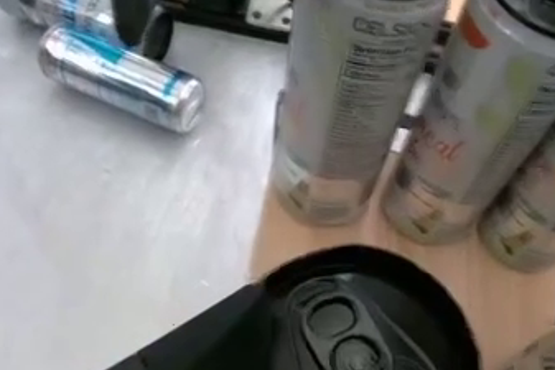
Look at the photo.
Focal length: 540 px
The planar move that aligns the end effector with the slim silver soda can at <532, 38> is 5.1 cm to the right and 5.2 cm up.
